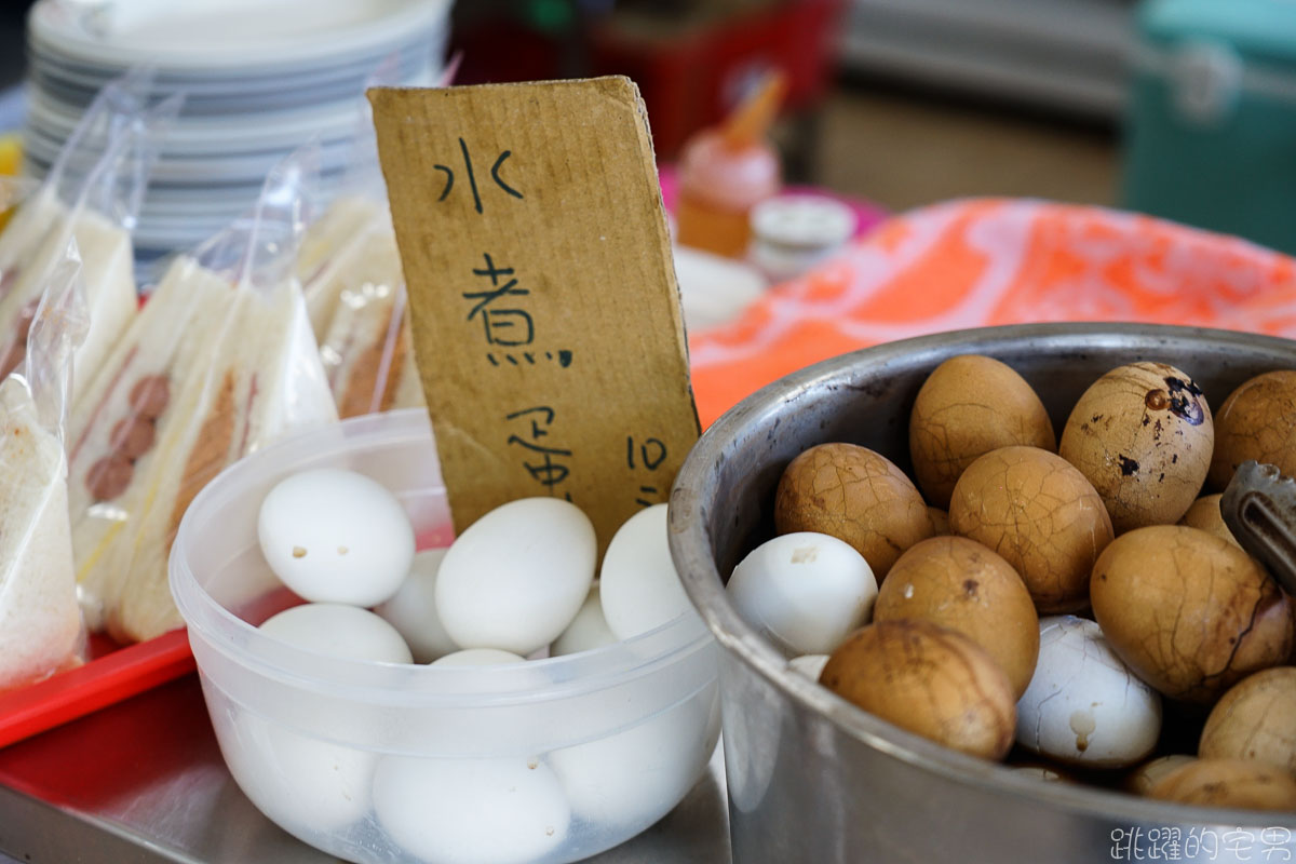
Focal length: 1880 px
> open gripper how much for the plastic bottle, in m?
0.07
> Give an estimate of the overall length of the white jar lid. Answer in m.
0.07
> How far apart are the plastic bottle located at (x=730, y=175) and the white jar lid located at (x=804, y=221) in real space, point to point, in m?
0.08
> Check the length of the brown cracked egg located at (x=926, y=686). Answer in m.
0.06
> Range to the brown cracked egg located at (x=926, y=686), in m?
0.56
